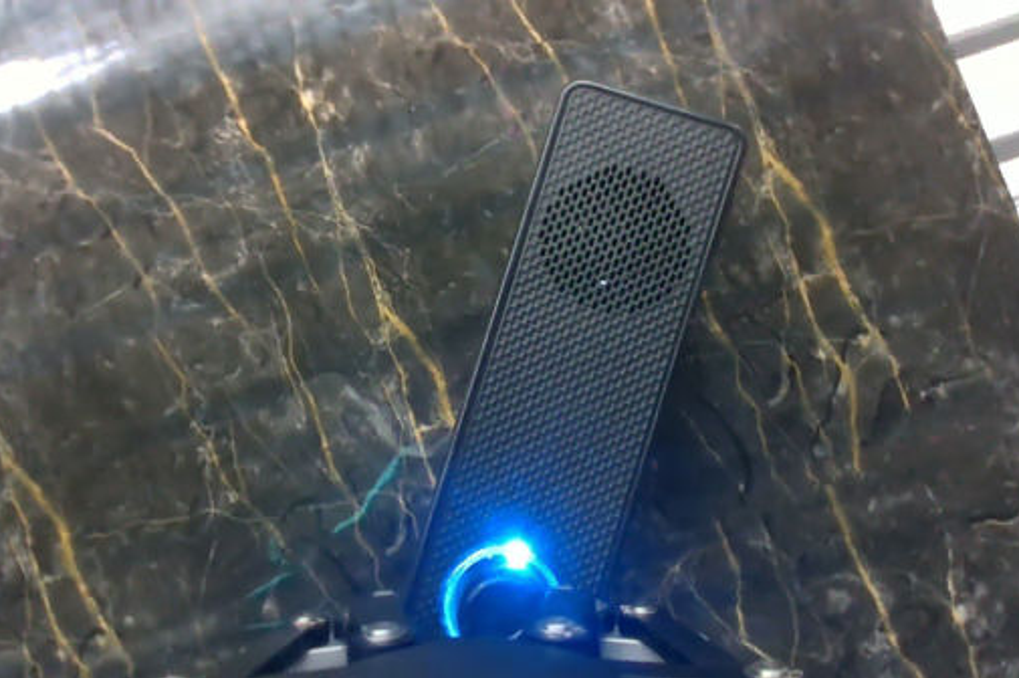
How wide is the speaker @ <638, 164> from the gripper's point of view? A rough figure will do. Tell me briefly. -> 0.06 m, roughly.
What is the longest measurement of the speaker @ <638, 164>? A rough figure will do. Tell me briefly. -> It comes to about 0.15 m.
